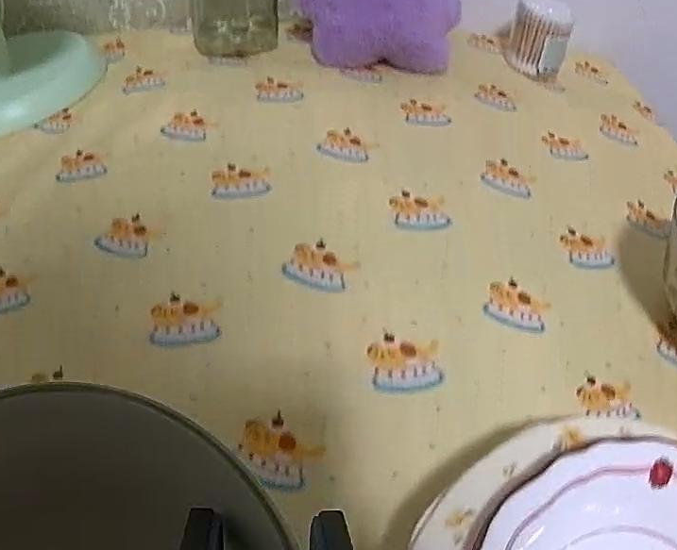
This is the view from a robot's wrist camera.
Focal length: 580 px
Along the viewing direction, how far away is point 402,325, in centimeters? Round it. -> 31
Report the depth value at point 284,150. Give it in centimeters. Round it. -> 40
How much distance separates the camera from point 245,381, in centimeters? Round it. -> 28
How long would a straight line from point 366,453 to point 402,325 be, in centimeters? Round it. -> 8
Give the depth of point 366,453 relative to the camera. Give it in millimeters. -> 257
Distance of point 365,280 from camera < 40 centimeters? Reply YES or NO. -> YES.
